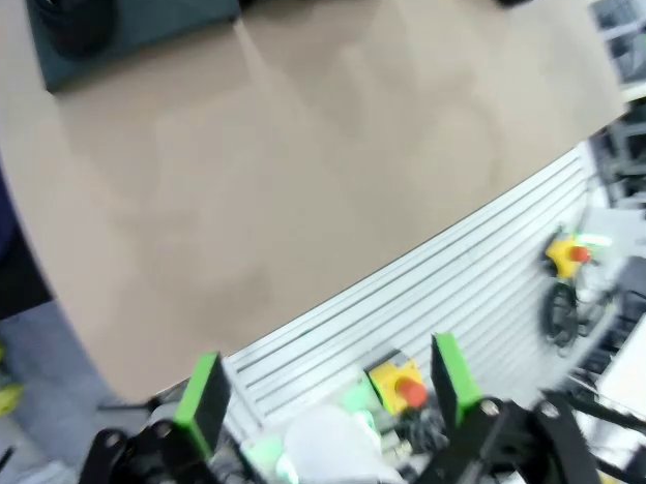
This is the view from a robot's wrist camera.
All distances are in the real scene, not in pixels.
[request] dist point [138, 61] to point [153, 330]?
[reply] 0.303m.
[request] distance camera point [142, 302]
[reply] 0.371m.
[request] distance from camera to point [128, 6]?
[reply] 0.279m.
